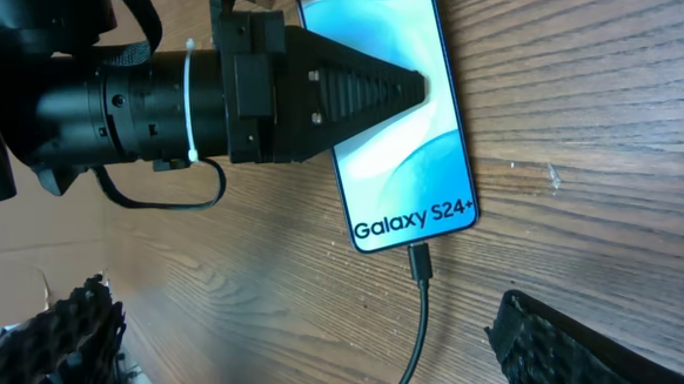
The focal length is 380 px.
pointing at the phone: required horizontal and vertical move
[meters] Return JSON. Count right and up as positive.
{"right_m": 0.03, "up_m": 0.07}
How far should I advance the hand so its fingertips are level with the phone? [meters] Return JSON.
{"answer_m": 0.15}
